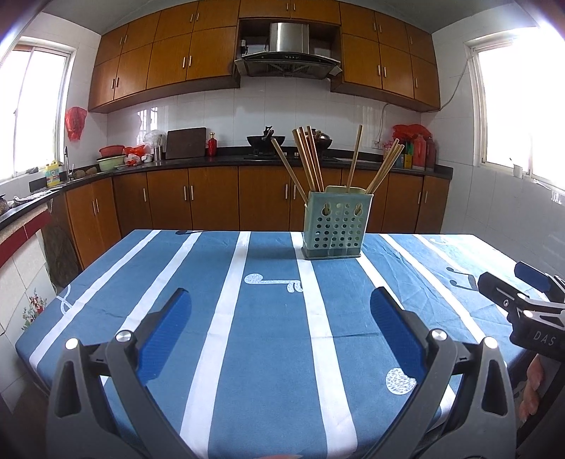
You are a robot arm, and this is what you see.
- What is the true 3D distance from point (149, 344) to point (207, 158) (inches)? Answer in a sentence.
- Point (149, 344) and point (207, 158) are 74.3 in apart.
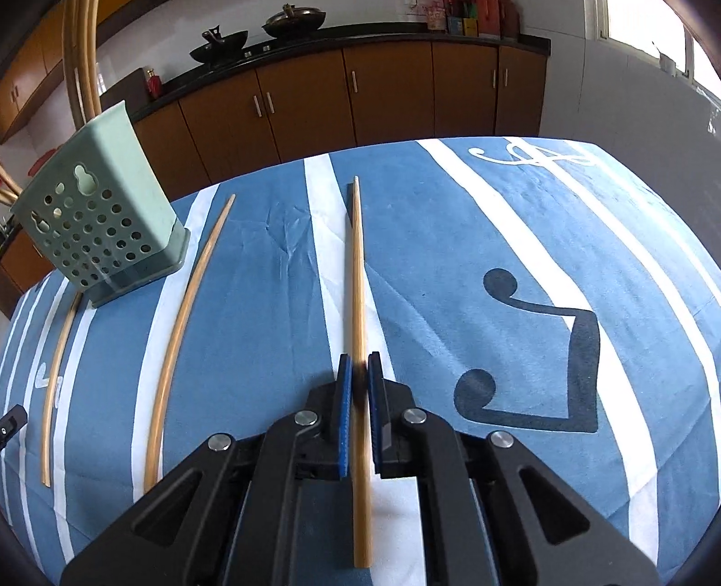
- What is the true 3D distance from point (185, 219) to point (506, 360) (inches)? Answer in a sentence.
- Point (185, 219) and point (506, 360) are 11.7 in apart.
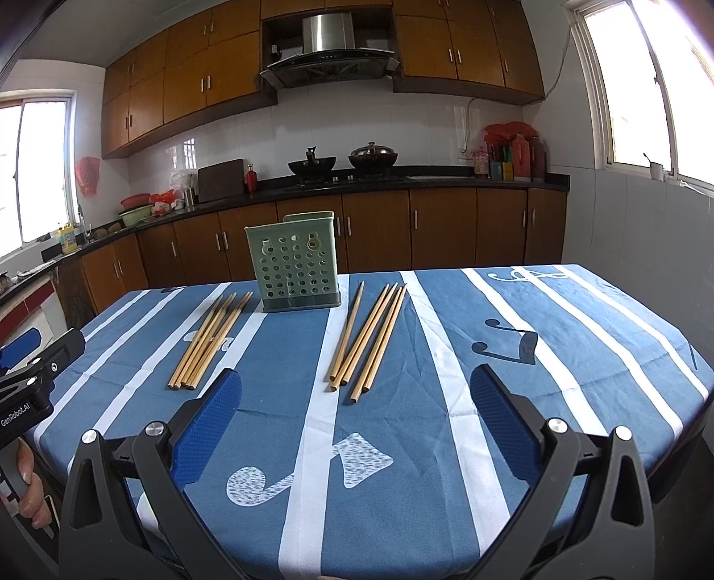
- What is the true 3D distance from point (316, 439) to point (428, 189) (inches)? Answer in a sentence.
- Point (316, 439) and point (428, 189) are 57.6 in apart.
